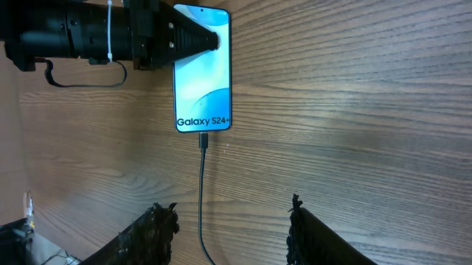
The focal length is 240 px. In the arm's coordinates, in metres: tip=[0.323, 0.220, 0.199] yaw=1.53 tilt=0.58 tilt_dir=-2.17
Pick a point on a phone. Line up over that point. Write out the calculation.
Phone: pixel (202, 71)
Where the gripper would land: (322, 140)
Gap right in the picture ≈ -0.143 m
Gap up in the picture ≈ 0.082 m
Picture right, in the arm's axes = (cos(yaw), sin(yaw)) = (cos(1.53), sin(1.53)) = (0.041, 0.999)
Picture up, in the arm's axes = (-sin(yaw), cos(yaw)) = (-0.999, 0.041)
Move = gap right × picture right + gap up × picture up = -0.143 × (0.041, 0.999) + 0.082 × (-0.999, 0.041) = (-0.088, -0.139) m
New position = tip + move = (0.323, 0.220) + (-0.088, -0.139) = (0.235, 0.081) m
Length of the move = √((-0.088)² + (-0.139)²) = 0.165 m
Already lined up (within 0.02 m)? 0.165 ≥ 0.02, so no
